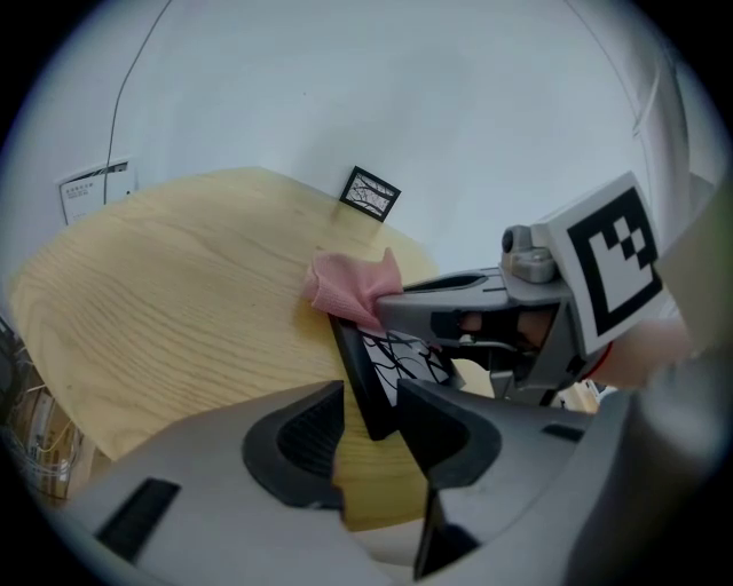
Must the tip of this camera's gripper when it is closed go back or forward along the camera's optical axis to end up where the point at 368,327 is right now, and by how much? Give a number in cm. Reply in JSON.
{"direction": "forward", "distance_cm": 3.8}

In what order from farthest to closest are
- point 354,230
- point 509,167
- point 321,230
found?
point 509,167, point 354,230, point 321,230

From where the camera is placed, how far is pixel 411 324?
118 millimetres

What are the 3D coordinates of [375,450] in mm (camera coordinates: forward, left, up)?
(87, -4, -99)

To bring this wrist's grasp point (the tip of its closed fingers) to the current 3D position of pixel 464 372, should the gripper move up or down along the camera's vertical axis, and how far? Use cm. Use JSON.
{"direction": "down", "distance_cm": 4.4}

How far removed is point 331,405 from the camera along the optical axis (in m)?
0.078

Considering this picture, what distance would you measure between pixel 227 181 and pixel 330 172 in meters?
0.275

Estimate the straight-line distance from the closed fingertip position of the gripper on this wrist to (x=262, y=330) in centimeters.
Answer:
8.7

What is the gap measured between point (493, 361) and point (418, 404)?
57 millimetres

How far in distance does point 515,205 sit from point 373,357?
69.3cm

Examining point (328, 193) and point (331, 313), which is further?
point (328, 193)

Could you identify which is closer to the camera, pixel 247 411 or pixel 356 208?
pixel 247 411

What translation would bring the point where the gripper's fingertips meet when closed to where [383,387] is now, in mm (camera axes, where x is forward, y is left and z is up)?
(1, -2, -12)

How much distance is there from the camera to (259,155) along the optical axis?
377 millimetres

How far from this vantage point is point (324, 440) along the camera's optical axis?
6.8 centimetres

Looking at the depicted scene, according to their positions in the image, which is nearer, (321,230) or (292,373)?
(292,373)

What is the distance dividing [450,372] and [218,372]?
19.0 cm

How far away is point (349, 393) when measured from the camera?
109mm

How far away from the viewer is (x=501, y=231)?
511mm

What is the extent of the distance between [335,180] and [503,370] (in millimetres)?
542

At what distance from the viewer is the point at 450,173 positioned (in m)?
0.417

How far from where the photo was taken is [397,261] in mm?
328

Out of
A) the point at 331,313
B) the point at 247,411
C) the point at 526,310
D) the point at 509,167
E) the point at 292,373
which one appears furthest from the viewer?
the point at 509,167

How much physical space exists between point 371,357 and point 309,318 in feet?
0.194

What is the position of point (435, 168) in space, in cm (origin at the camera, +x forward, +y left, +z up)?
(41.3, -19.3, 35.6)

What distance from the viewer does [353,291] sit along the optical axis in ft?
0.500

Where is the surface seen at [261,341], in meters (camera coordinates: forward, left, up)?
(0.104, 0.072, -0.033)
